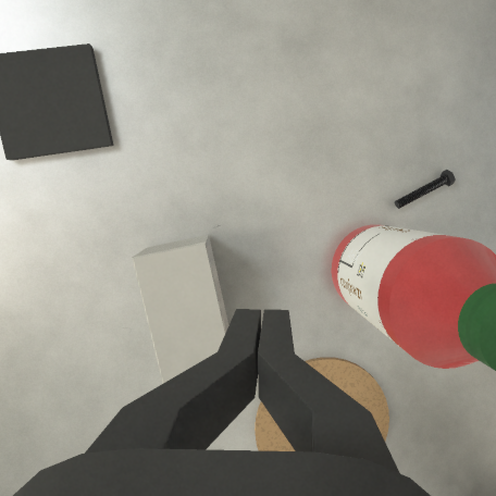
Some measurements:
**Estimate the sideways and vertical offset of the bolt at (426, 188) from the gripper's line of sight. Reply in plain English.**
You point straight at the bolt at (426, 188) after moving 96mm to the right and 13mm up.

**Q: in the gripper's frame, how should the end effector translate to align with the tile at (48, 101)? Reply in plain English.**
In the wrist camera view, aligning the jaws with the tile at (48, 101) takes a move of 126mm to the left and 68mm up.

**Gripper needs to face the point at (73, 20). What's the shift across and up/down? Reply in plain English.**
The planar move that aligns the end effector with the point at (73, 20) is 114mm to the left and 111mm up.

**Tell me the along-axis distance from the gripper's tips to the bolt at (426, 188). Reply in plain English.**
Along the tool axis, the bolt at (426, 188) sits beyond the tool tip by 145mm.

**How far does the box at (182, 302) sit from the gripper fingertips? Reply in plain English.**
The box at (182, 302) sits 86mm from the gripper's fingertips.

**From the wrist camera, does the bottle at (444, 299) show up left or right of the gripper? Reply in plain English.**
The bottle at (444, 299) is positioned to the gripper's right.

